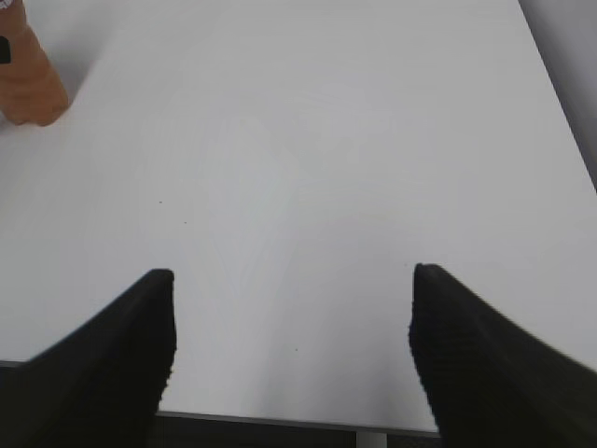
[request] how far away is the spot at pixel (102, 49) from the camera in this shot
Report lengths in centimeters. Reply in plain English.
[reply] The distance from the camera to the spot at pixel (102, 49) is 51.2 centimeters.
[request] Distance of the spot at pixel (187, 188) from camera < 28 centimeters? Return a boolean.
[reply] False
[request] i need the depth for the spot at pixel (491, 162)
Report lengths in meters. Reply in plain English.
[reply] The spot at pixel (491, 162) has a depth from the camera of 0.430 meters.
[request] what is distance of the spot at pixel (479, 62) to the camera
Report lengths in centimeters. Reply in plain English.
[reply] The distance between the lens and the spot at pixel (479, 62) is 51.8 centimeters.
